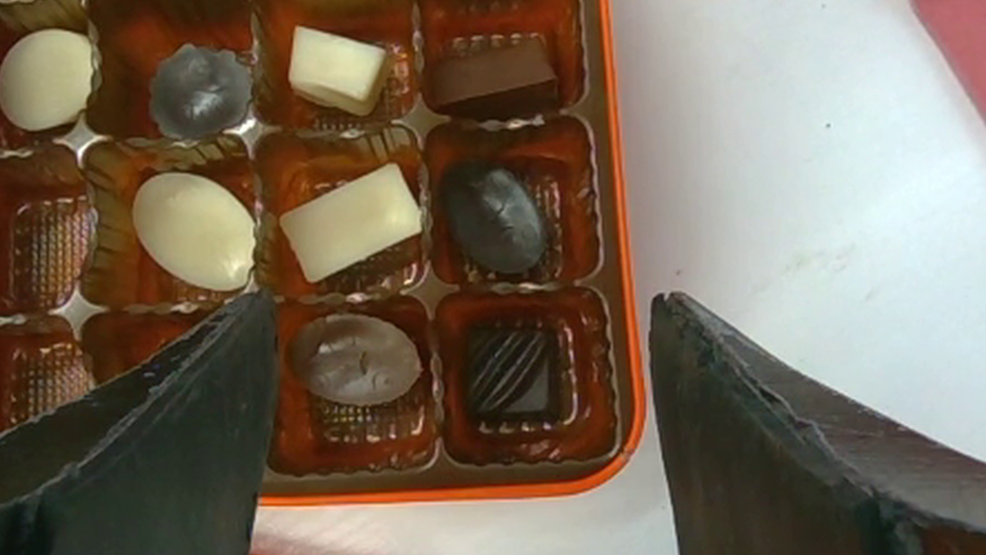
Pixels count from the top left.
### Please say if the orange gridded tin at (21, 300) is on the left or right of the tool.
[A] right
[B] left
B

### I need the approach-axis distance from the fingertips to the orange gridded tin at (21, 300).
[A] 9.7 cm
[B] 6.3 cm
B

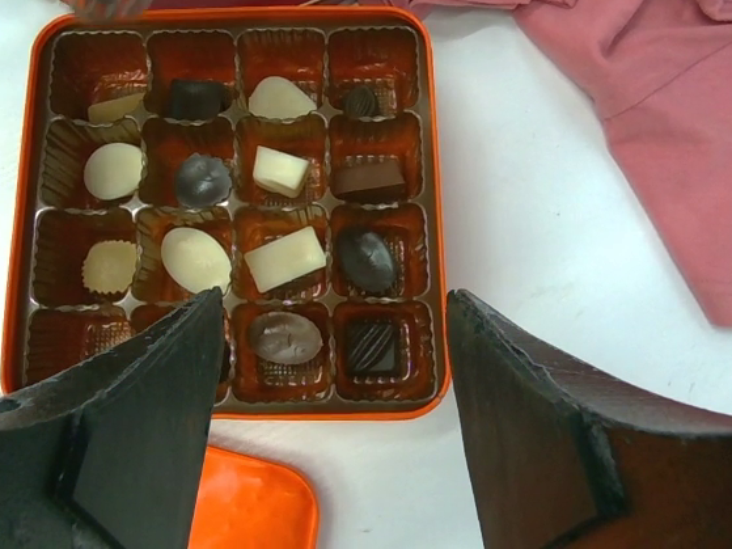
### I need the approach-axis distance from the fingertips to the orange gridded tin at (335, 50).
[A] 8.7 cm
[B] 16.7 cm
B

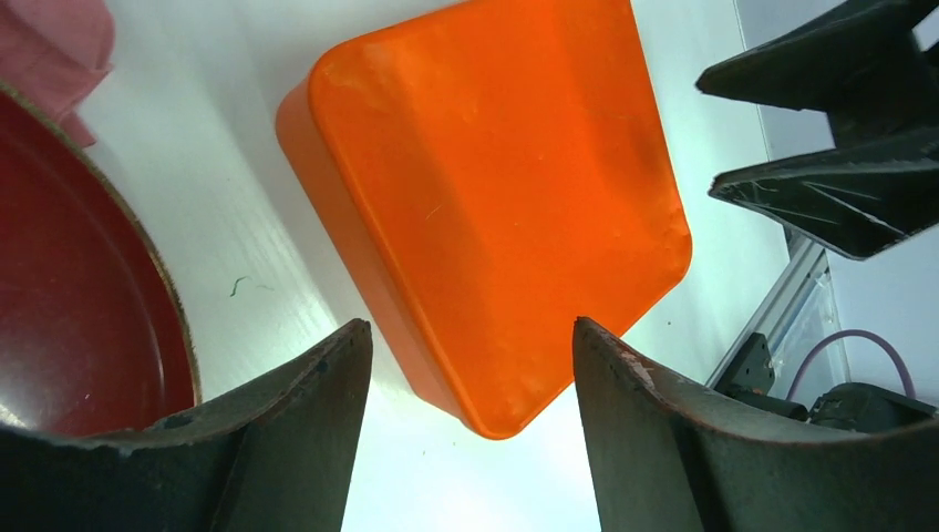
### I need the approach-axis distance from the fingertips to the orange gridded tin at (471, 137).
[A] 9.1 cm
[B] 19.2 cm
A

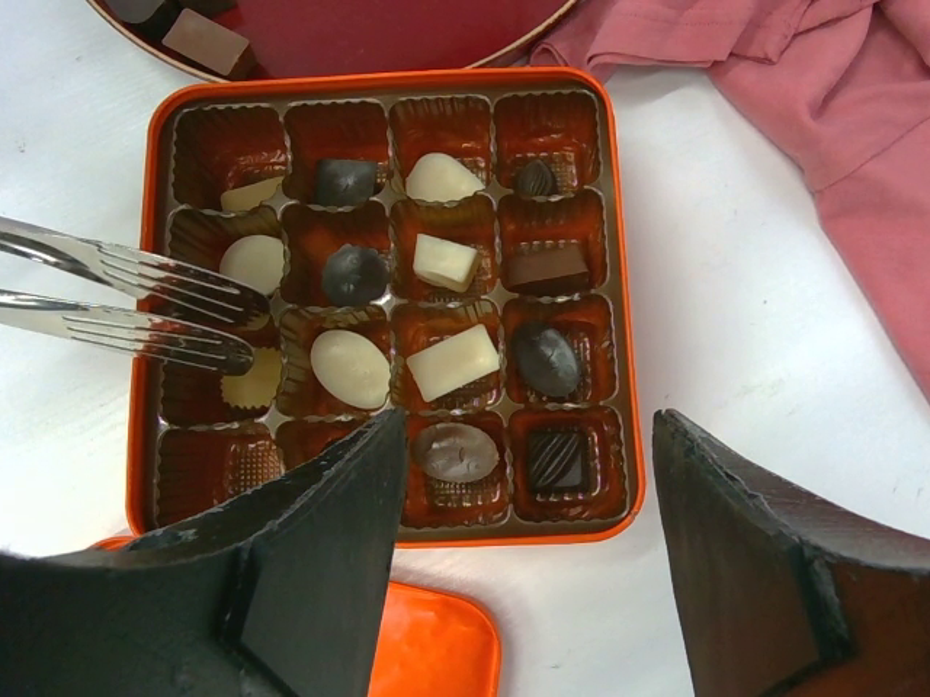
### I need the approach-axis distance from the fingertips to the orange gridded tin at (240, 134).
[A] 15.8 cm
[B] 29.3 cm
A

